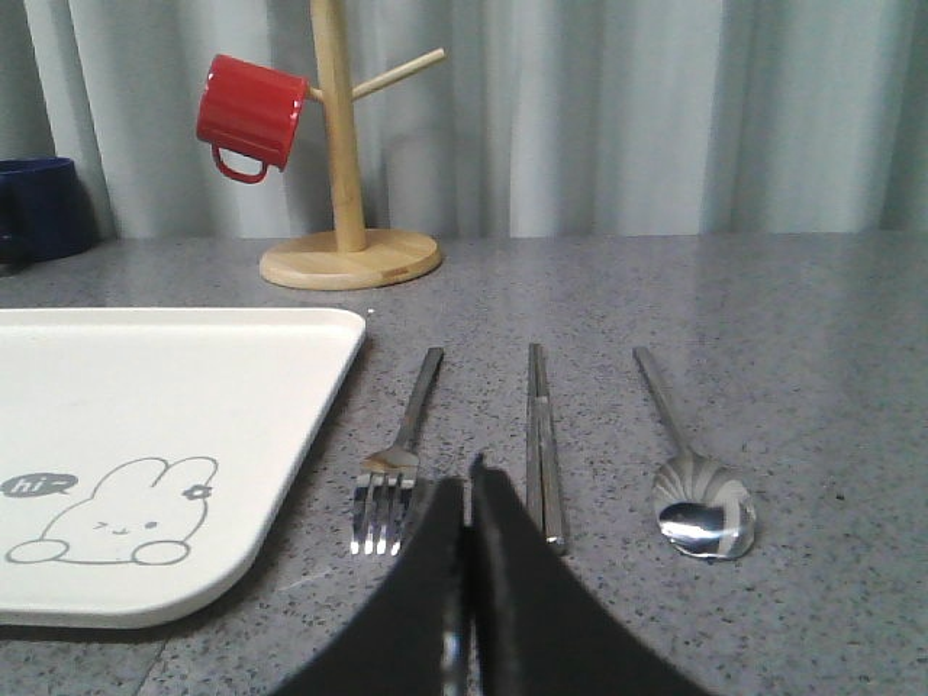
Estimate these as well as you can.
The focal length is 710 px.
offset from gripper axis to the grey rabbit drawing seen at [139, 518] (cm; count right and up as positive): -12.9, -9.6
